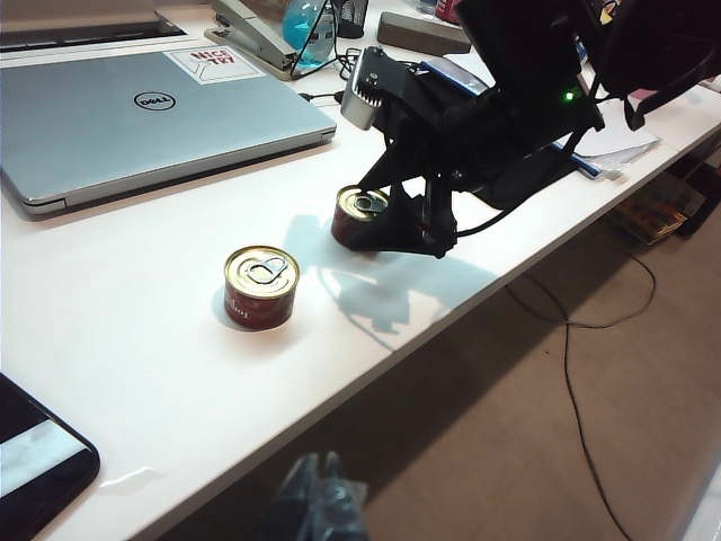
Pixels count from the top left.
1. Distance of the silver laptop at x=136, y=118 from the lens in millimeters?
507 mm
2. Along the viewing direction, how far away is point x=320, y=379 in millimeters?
361 mm
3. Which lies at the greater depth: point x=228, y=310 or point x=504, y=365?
point x=504, y=365
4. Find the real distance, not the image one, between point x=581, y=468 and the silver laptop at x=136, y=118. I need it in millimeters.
1284 mm
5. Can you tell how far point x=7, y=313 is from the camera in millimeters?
345 mm
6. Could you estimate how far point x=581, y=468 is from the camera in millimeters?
1306 mm
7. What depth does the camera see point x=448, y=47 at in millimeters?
882 mm
